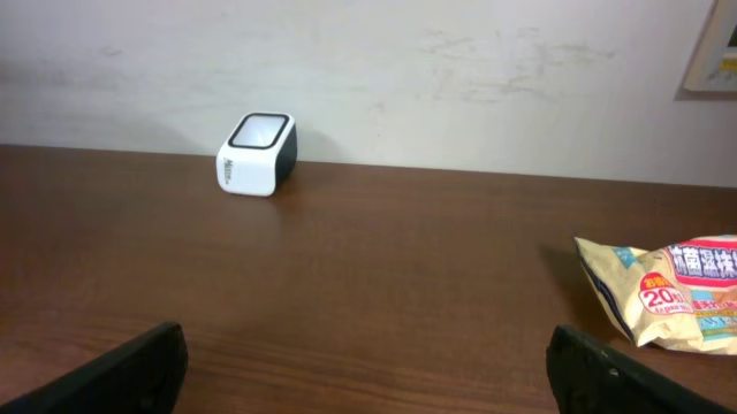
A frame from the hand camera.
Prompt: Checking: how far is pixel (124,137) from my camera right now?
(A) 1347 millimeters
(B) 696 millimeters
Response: B

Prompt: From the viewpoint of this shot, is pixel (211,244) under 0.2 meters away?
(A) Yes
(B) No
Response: B

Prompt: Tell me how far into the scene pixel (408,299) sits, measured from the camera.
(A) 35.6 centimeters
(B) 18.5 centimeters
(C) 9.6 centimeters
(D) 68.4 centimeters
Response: A

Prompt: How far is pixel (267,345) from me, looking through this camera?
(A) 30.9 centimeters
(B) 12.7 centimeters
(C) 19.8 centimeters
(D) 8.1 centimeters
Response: A

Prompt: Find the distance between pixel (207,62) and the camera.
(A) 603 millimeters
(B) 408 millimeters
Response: A

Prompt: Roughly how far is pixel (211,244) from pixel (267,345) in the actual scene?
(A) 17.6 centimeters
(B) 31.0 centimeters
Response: A

